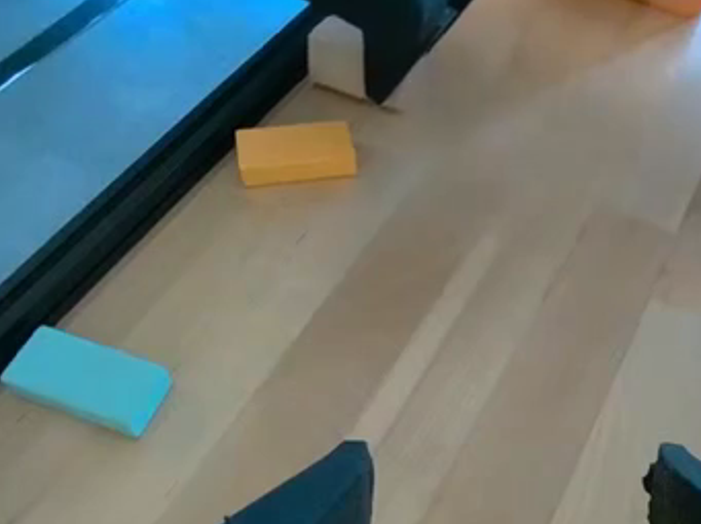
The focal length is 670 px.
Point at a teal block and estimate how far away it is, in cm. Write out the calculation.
Position in the image: (66, 372)
Opposite edges: (16, 353), (159, 405)
Span in pixels = sqrt((159 - 16)**2 + (405 - 353)**2) = 152 px
Actual span ~ 6.5 cm
Distance = focal length * actual span / span in pixels = 670 * 6.5 / 152 = 28.7 cm
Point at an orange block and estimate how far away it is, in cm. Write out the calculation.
Position in the image: (286, 151)
Opposite edges: (239, 159), (352, 146)
Span in pixels = sqrt((352 - 239)**2 + (159 - 146)**2) = 114 px
Actual span ~ 6.0 cm
Distance = focal length * actual span / span in pixels = 670 * 6.0 / 114 = 35.3 cm
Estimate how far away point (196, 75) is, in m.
1.574
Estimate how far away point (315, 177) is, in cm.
36.6
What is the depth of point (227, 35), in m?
1.678
